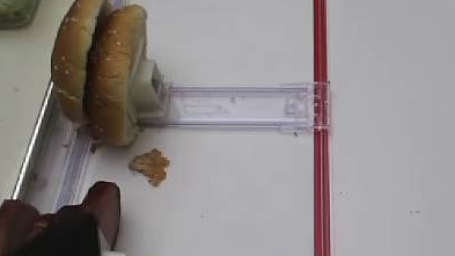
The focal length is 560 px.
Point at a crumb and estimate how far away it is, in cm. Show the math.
Location: (152, 163)
Edges: (139, 155), (166, 175)
Apparent span = sqrt((166 - 139)**2 + (175 - 155)**2) = 34 px
Actual span ~ 2.4 cm
Depth = focal length * actual span / apparent span = 560 * 2.4 / 34 = 39.5 cm
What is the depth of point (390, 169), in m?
0.38
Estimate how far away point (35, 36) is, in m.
0.44
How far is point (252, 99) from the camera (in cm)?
40.8
